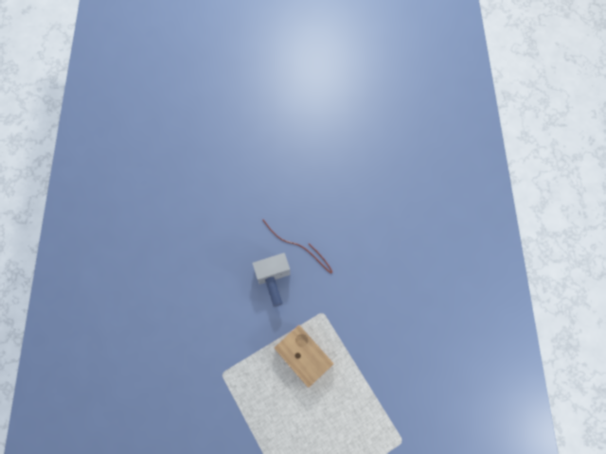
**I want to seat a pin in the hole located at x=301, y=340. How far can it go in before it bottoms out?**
0.8 centimetres.

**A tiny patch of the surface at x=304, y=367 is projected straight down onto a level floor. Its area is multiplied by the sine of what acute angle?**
90°.

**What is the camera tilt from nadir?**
20°.

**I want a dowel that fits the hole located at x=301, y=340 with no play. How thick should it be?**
2.7 centimetres.

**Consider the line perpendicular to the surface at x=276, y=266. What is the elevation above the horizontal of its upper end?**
90°.

